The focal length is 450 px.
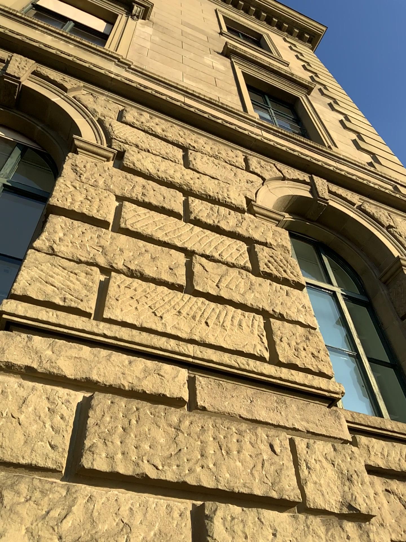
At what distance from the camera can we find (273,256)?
441 centimetres

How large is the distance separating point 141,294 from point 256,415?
3.74ft

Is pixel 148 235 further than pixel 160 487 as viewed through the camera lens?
Yes

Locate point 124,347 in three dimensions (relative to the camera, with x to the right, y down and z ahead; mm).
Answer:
(-489, 514, 2850)

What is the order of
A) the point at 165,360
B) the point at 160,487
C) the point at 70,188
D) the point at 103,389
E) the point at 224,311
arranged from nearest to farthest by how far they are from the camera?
the point at 160,487, the point at 103,389, the point at 165,360, the point at 224,311, the point at 70,188

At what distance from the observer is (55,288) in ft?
9.69

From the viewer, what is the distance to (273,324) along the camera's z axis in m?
3.62

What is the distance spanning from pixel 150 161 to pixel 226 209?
3.17ft

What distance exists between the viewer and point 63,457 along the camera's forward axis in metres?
2.18

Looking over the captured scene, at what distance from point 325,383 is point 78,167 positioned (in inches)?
111

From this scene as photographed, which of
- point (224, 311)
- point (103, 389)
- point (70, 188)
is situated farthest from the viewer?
point (70, 188)

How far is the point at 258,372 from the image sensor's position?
3158 millimetres

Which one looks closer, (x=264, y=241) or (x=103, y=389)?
(x=103, y=389)

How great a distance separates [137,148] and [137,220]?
133cm

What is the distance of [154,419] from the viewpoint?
2512 millimetres

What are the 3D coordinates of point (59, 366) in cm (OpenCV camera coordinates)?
(-80, 56, 254)

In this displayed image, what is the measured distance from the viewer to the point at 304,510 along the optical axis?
2.51 meters

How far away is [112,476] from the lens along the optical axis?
224cm

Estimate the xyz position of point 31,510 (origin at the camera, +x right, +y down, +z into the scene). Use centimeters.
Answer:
(-73, 104, 193)

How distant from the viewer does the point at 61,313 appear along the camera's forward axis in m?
2.82

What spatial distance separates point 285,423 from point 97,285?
1.56 metres

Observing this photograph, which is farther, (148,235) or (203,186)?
(203,186)

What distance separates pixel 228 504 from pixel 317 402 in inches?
45.8
